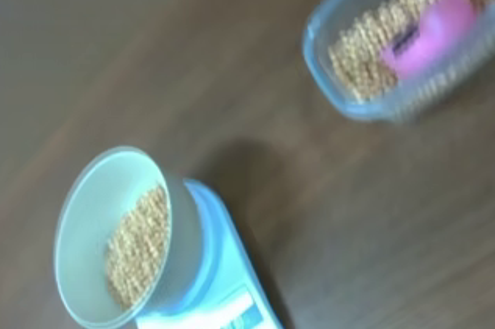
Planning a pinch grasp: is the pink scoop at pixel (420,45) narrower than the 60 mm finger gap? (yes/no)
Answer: yes
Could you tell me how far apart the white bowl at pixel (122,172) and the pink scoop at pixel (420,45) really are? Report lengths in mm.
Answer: 308
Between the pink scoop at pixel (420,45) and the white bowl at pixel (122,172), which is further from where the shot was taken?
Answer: white bowl
